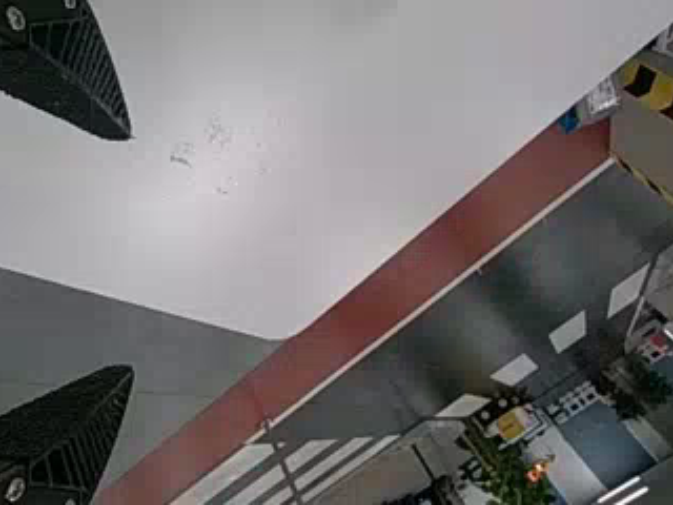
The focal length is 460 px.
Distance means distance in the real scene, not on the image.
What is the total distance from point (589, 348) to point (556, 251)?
6.716m

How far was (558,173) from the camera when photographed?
2.631m

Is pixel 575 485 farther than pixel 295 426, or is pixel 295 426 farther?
pixel 575 485

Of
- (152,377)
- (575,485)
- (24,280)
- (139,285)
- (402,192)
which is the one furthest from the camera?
(575,485)

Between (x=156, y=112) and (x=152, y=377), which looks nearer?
(x=156, y=112)

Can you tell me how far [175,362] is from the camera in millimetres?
2072

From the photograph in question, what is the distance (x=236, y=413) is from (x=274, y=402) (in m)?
0.296

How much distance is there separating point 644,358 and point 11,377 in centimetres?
1457.8

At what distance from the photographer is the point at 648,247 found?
17.170 ft

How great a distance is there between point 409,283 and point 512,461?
704.8 cm

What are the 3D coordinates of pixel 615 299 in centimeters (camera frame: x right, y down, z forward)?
(397.7, 67.7, 671.8)

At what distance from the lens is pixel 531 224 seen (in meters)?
2.995

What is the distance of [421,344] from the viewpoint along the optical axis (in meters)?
3.745

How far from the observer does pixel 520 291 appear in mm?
4059

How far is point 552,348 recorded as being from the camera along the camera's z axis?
7148 mm

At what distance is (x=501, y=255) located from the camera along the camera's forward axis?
317.6 centimetres

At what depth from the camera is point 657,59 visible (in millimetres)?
1999

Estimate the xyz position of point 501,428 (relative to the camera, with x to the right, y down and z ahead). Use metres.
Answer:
(2.824, 3.018, 7.982)

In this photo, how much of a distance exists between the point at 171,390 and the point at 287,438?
1895 mm

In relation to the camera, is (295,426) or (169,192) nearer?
(169,192)

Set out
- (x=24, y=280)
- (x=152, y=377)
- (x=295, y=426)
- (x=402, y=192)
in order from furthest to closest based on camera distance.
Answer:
(x=295, y=426), (x=152, y=377), (x=24, y=280), (x=402, y=192)

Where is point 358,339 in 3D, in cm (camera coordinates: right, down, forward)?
(13.9, 56.6, 298.3)

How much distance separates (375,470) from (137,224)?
7.756m
